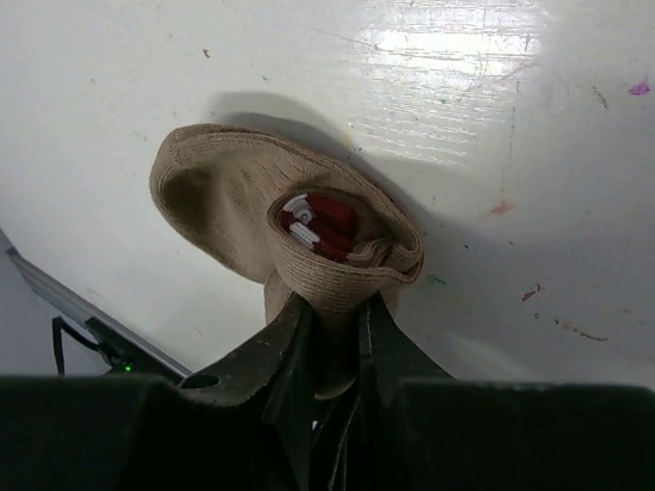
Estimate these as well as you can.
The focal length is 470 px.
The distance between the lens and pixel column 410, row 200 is 13 cm.
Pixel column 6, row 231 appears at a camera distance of 56 cm.
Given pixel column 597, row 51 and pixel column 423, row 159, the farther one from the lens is pixel column 423, row 159.
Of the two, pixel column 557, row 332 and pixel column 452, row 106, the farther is pixel column 557, row 332.
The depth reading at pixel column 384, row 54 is 11 cm.
